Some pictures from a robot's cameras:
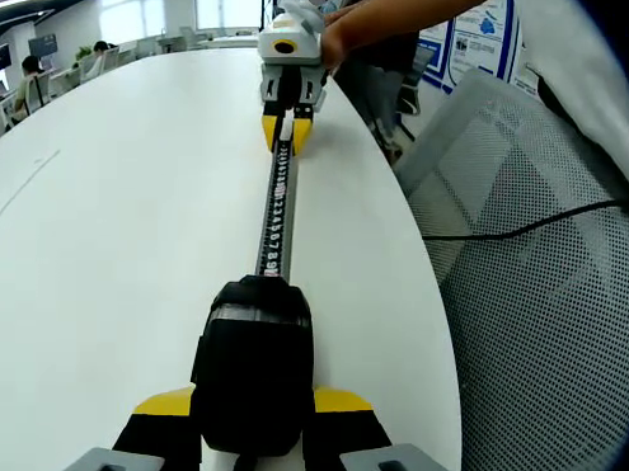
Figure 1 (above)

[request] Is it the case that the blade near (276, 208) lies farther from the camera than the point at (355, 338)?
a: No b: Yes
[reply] b
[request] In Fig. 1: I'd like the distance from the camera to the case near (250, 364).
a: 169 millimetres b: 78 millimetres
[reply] b
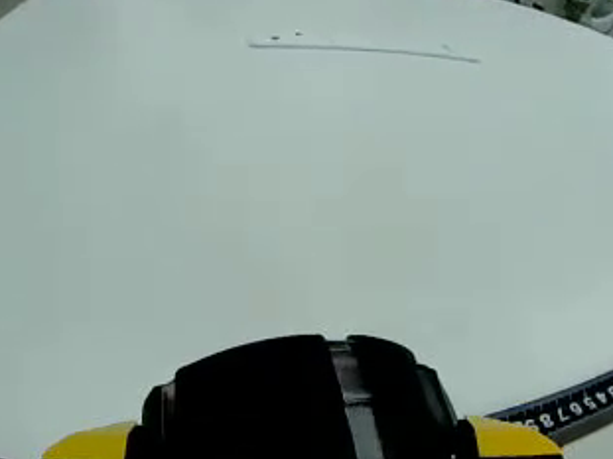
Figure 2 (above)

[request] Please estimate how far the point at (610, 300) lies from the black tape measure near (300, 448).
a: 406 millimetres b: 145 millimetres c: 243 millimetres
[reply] c
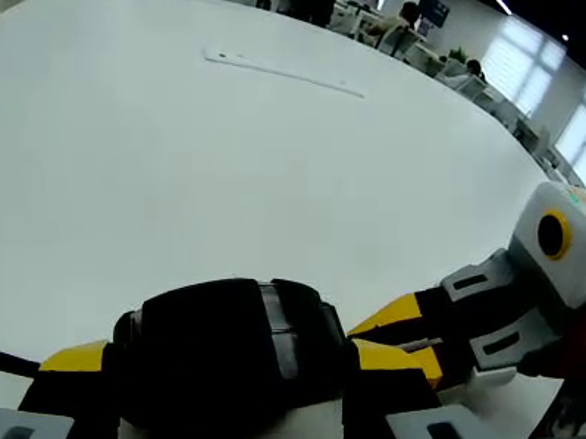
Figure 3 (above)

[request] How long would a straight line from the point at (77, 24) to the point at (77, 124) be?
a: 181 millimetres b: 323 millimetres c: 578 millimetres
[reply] b
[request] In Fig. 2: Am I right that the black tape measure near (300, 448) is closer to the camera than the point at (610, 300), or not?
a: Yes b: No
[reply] a
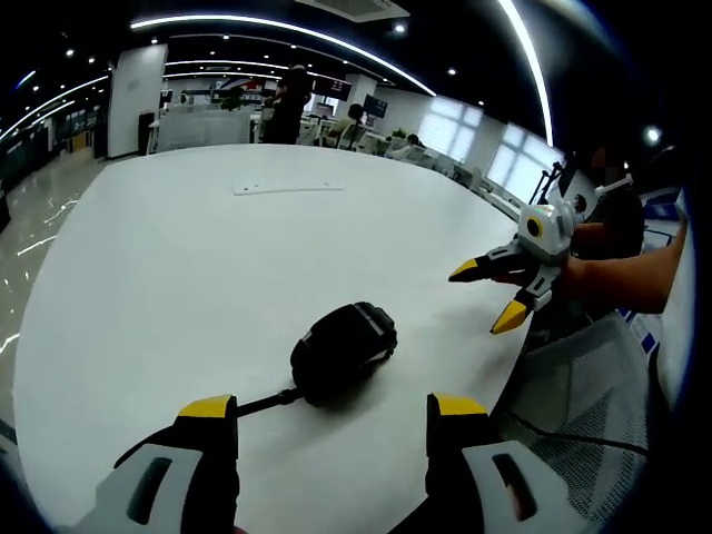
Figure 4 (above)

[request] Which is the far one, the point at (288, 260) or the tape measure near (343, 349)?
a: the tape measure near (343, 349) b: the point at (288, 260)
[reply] b
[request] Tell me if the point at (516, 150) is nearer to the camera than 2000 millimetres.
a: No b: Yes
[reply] a
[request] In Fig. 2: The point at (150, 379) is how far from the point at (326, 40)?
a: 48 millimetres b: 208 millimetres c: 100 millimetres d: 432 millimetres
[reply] d
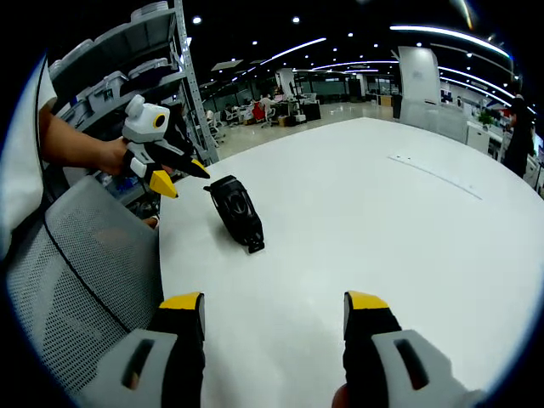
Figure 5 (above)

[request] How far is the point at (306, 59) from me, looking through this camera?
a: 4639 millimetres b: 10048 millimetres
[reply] a
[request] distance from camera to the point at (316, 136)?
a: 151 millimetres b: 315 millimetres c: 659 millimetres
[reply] c
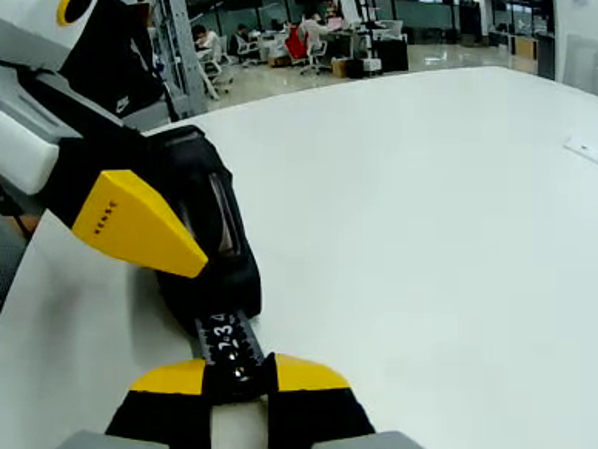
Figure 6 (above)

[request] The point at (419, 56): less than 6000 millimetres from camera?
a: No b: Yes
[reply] b
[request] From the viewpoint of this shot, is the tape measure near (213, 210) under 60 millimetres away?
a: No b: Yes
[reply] a
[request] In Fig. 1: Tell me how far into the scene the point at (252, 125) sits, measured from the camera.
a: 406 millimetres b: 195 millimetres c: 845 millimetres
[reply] a
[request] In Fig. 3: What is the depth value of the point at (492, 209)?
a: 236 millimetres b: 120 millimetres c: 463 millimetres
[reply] c
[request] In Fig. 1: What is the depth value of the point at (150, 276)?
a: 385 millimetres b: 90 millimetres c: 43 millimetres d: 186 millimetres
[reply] d
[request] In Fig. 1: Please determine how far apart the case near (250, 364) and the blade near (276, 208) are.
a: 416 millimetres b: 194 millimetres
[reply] b
